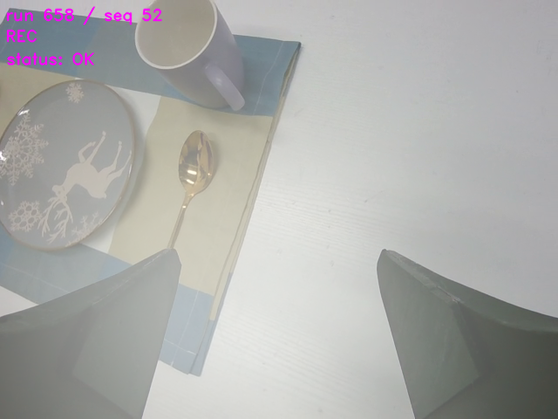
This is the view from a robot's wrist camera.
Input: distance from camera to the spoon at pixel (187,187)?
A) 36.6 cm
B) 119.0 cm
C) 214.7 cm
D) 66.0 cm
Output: A
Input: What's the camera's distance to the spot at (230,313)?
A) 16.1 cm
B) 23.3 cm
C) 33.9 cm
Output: C
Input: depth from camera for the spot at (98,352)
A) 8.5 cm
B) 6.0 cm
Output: A
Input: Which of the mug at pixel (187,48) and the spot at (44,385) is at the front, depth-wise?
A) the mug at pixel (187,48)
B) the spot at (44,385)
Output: B
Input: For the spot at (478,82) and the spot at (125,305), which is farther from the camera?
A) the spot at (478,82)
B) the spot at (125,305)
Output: A
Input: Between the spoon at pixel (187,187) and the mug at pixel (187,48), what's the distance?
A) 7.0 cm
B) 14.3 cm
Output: B
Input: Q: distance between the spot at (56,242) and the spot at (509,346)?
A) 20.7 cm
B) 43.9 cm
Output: B
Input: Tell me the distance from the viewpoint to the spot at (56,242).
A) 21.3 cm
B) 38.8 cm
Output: B
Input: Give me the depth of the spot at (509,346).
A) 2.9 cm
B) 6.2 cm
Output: B
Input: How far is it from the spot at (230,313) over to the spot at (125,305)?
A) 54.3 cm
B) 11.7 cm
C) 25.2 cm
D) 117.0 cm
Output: C
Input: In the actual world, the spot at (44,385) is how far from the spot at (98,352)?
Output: 1.8 cm
